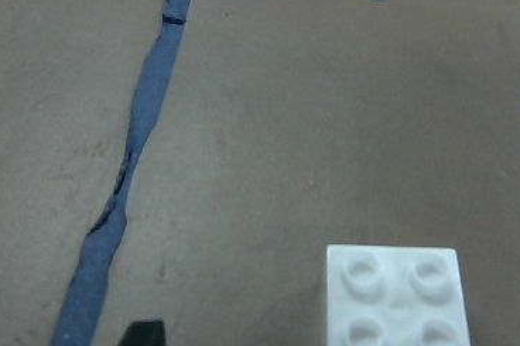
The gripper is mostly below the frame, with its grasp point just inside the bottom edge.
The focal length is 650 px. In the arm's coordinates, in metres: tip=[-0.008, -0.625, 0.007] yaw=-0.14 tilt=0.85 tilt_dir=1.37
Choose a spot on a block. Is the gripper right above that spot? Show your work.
Block: pixel (397, 324)
Going straight down, the gripper lands at: (363, 339)
Gap right in the picture ≈ 0.006 m
Gap up in the picture ≈ -0.003 m
Picture right, in the arm's axes = (cos(yaw), sin(yaw)) = (cos(-0.14), sin(-0.14)) = (0.990, -0.140)
Picture up, in the arm's axes = (-sin(yaw), cos(yaw)) = (0.140, 0.990)
Move = gap right × picture right + gap up × picture up = 0.006 × (0.990, -0.140) + (-0.003) × (0.140, 0.990) = (0.006, -0.004) m
Goal = tip + move = (-0.008, -0.625) + (0.006, -0.004) = (-0.002, -0.629) m
Length of the move = √(0.006² + (-0.004)²) = 0.007 m
Lined up (within 0.02 m)? 0.007 < 0.02, so yes
